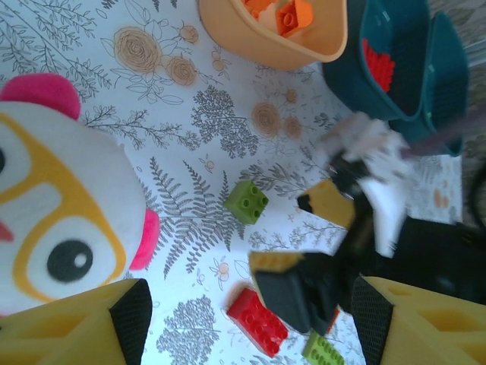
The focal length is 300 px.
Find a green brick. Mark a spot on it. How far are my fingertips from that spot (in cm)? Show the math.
Where the fingertips would meet: at (251, 291), depth ≈ 9.4 cm
Green brick: at (247, 201), depth ≈ 28.1 cm
Ahead = object depth - fingertip depth = 28.1 - 9.4 = 18.7 cm
Right of the fingertips ≈ 0.0 cm
Down from the fingertips ≈ -1.7 cm
Straight-line distance = sqrt(ahead^2 + right^2 + down^2) = sqrt(18.7^2 + 0.0^2 + (-1.7)^2) = 18.8 cm
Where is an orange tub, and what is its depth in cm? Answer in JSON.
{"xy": [230, 24], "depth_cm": 25.9}
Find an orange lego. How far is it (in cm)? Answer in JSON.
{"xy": [296, 15], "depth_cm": 32.9}
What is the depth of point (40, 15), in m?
0.209
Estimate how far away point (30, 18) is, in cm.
20.5
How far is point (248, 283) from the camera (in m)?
0.300
